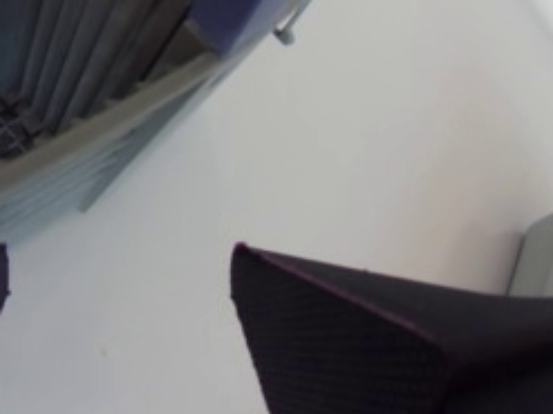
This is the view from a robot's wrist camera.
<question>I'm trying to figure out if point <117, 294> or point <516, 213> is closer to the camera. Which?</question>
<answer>point <117, 294></answer>
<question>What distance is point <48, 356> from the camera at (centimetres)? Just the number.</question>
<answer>16.5</answer>
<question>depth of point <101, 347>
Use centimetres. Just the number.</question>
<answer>17.7</answer>
